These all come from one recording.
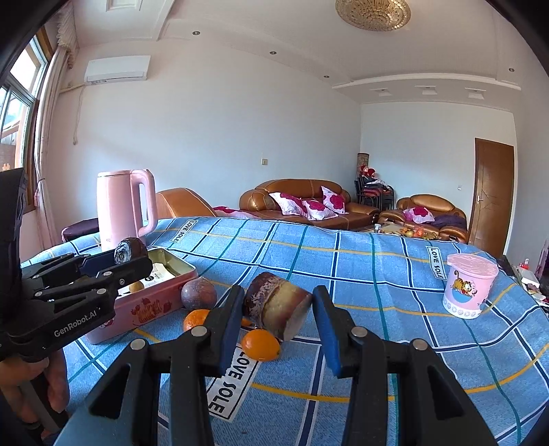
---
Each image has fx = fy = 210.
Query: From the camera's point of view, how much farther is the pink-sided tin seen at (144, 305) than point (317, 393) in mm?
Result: 74 millimetres
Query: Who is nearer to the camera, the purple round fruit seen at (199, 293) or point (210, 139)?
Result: the purple round fruit seen at (199, 293)
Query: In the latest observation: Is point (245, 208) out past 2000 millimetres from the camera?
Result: yep
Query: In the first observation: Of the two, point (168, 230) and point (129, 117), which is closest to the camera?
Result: point (168, 230)
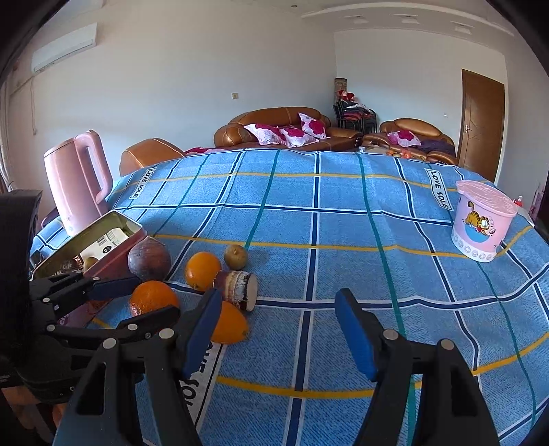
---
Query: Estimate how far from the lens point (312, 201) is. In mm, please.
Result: 311 millimetres
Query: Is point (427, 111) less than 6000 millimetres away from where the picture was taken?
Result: yep
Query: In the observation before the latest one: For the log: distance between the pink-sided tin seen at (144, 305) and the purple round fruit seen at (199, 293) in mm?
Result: 80 millimetres
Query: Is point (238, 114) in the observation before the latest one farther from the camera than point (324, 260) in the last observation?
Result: yep
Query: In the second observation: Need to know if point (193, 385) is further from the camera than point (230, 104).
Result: nope
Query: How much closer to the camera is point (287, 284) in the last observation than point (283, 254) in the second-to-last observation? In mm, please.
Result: 232 millimetres
